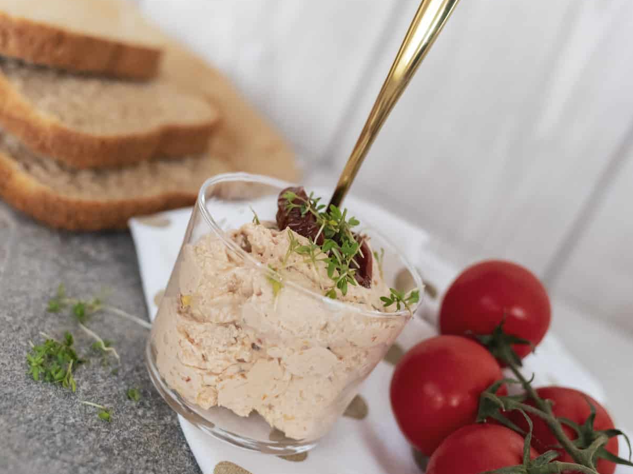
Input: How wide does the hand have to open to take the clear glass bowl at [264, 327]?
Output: 8.0 centimetres
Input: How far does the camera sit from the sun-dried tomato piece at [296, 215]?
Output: 26.9 centimetres
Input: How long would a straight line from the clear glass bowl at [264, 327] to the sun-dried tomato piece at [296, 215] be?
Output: 4.0 centimetres
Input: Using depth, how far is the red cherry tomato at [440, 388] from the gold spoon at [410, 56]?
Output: 10.2 centimetres
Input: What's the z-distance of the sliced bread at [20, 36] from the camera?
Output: 37.6 centimetres
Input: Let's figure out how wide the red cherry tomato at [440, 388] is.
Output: 3.7 centimetres
